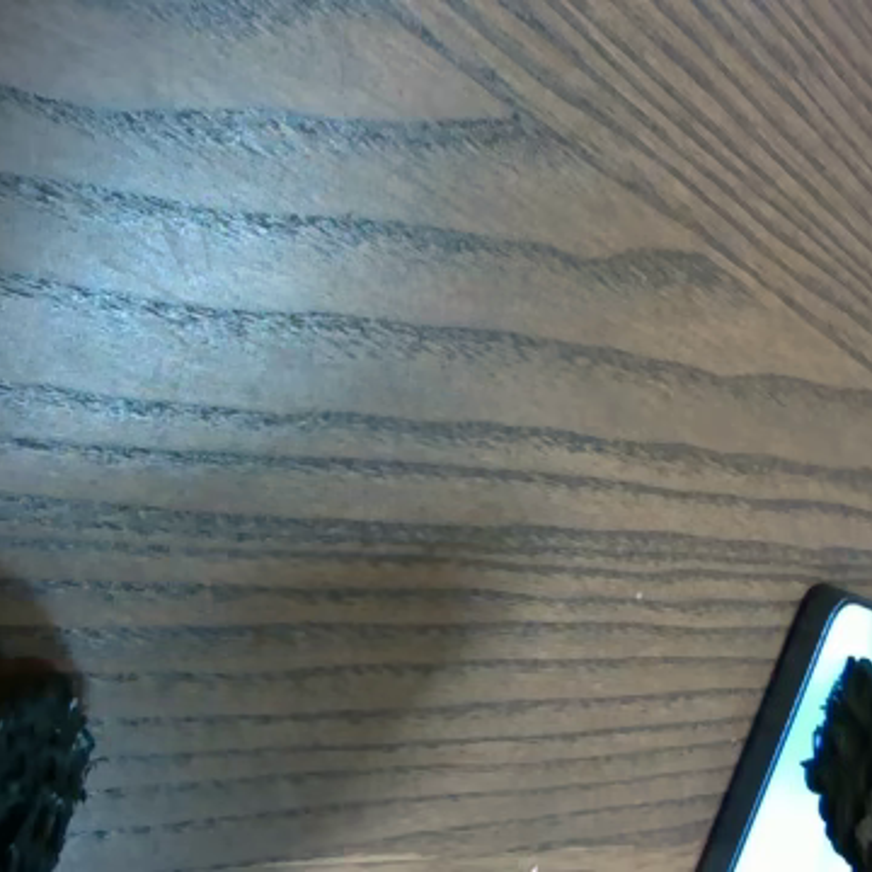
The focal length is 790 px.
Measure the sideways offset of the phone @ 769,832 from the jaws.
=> right by 7.6 cm
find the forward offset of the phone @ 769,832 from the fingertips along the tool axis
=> 5.8 cm
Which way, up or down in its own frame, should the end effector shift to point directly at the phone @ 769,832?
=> down
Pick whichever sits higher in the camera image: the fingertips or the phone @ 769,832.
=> the fingertips
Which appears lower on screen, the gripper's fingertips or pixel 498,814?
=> pixel 498,814
